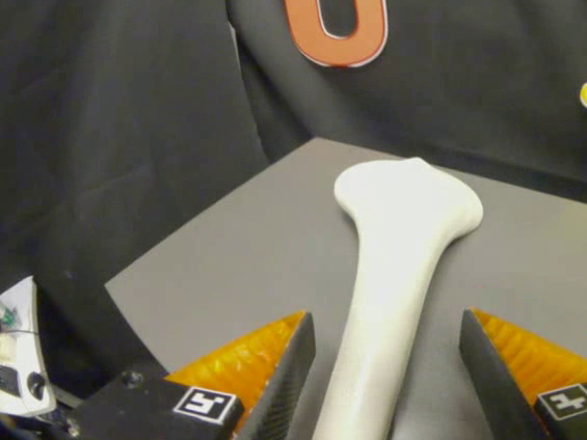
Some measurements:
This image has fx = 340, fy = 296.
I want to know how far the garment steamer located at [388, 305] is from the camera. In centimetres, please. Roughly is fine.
about 17 centimetres
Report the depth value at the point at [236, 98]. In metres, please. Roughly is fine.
about 0.76 metres
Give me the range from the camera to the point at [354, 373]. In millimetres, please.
about 142 millimetres
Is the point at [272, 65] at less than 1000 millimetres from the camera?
yes
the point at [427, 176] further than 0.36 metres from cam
no
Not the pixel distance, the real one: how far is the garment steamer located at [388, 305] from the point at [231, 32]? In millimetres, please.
about 755 millimetres
